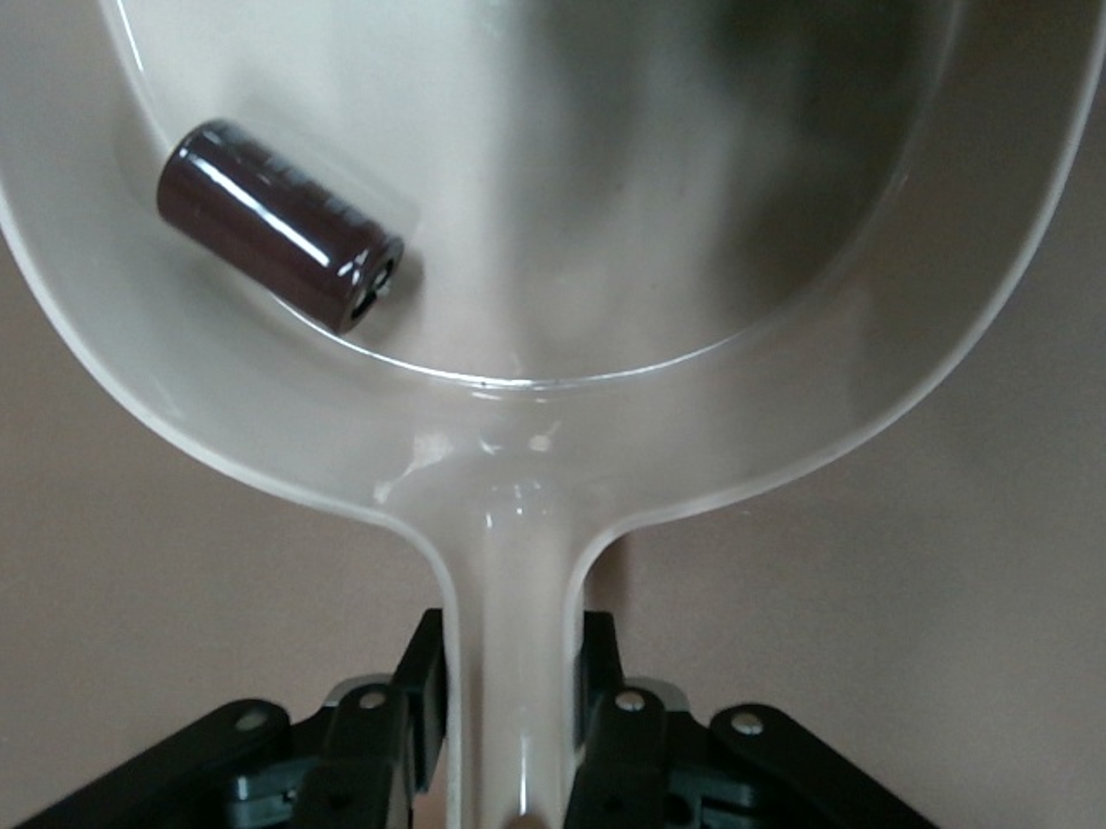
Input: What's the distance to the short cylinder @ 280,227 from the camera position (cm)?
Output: It's about 15.9 cm away.
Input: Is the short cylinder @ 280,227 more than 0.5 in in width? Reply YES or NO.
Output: YES
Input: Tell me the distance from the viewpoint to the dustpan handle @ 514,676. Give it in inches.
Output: Roughly 5.3 in from the viewpoint.
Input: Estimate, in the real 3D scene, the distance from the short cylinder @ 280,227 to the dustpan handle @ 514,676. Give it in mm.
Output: Just about 116 mm.
